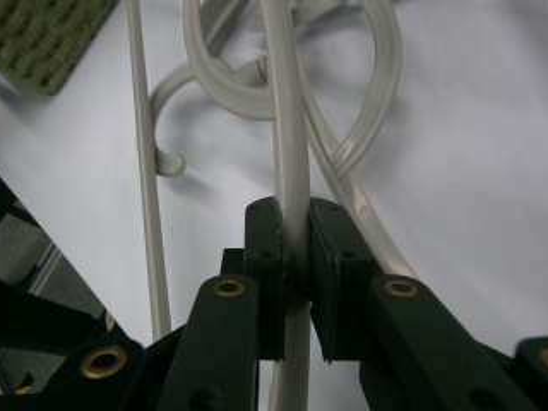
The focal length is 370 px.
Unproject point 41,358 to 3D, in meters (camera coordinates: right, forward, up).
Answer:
(-0.741, 1.156, -0.490)

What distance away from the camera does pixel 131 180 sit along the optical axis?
0.714ft

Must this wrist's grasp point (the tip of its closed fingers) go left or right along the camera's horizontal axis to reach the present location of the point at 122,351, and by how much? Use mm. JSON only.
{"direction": "left", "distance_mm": 29}

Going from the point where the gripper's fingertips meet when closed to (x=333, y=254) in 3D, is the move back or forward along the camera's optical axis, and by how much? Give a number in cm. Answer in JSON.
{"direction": "back", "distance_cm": 3.5}

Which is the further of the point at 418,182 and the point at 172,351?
the point at 418,182

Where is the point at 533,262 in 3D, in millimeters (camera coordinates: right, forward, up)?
(80, 117, -18)

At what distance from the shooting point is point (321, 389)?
131 millimetres

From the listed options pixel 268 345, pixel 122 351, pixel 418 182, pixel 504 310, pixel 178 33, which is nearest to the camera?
pixel 122 351

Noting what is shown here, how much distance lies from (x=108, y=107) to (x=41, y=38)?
7.8 centimetres

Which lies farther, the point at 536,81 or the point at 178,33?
the point at 178,33

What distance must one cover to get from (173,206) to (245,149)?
1.93 inches

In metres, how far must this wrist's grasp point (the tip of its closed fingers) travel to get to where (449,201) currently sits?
0.062

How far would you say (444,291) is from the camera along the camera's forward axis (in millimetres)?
126

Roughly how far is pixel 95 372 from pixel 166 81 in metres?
0.180

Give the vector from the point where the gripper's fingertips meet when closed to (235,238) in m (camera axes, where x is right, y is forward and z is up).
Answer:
(-0.023, 0.058, -0.009)

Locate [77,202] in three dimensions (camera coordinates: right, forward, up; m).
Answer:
(-0.126, 0.234, 0.002)

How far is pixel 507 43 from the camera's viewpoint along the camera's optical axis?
0.465 ft

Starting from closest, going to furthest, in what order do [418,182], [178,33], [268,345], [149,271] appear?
[268,345] → [418,182] → [149,271] → [178,33]

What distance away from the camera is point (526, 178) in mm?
125

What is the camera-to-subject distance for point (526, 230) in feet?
0.396

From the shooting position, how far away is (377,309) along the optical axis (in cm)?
6.7

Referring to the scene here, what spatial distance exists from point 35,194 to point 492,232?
0.280 meters

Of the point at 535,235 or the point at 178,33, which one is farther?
the point at 178,33

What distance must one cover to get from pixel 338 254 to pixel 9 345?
480 mm

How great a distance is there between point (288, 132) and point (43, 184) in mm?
236

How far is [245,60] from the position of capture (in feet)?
0.666

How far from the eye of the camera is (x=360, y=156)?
0.479ft
